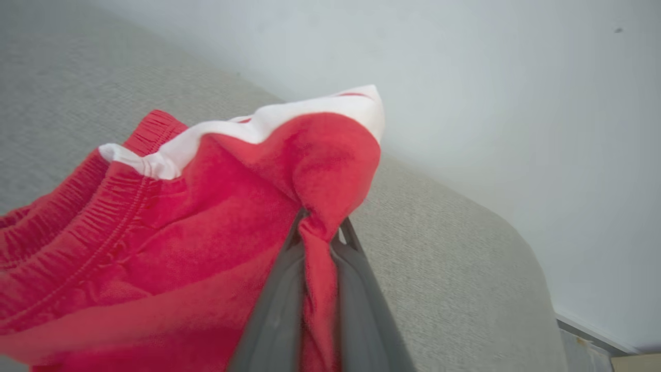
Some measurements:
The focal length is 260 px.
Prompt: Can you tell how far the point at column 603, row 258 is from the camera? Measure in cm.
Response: 46.4 cm

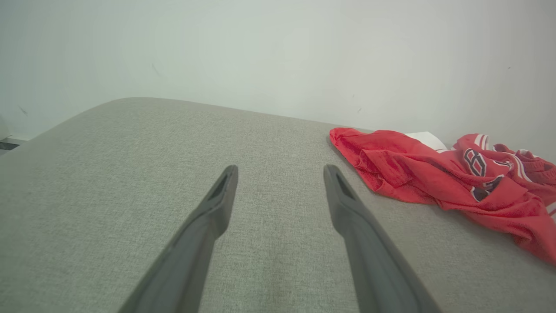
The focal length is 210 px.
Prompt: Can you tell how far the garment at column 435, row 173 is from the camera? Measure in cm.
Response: 25.1 cm

